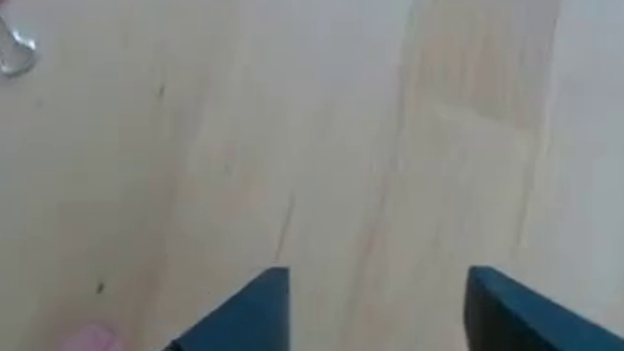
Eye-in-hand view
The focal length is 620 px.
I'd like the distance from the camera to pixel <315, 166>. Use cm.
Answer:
16.1 centimeters
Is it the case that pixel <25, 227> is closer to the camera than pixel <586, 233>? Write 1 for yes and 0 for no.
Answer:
1
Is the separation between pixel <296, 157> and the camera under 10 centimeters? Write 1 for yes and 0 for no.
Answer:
0
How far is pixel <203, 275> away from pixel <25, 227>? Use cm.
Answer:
4.1 centimeters
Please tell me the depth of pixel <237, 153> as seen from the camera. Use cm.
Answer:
15.4 centimeters
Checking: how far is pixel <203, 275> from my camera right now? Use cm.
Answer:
14.8 centimeters
